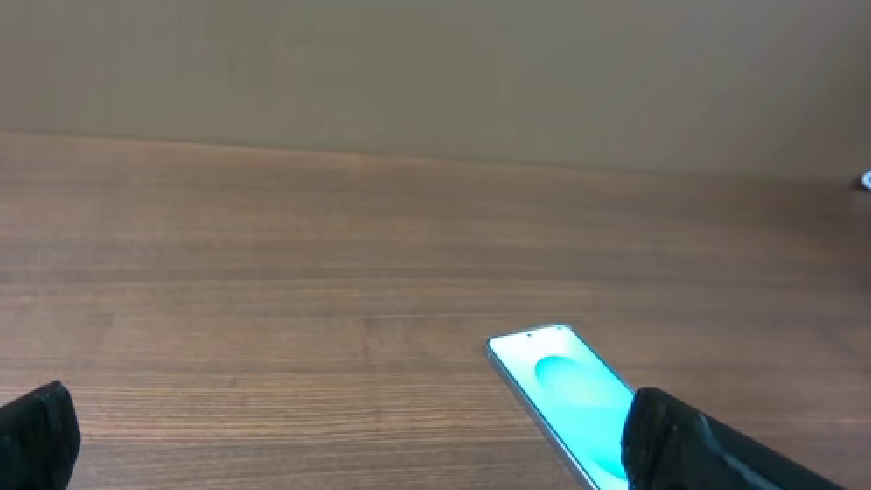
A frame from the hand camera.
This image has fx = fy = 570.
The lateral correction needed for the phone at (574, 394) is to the right.
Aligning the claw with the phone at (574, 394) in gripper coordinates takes 0.130 m right and 0.175 m down.
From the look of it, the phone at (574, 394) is 0.342 m from the camera.
